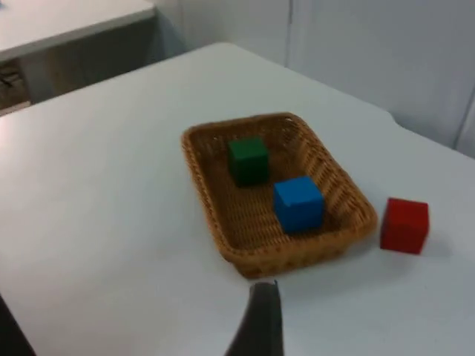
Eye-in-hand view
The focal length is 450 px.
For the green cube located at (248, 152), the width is 59 mm.
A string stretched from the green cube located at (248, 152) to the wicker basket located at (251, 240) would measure 134 mm.
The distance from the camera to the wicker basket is 582 mm.
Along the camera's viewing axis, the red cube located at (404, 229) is 549 mm out.
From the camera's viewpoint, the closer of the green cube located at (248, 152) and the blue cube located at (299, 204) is the blue cube.
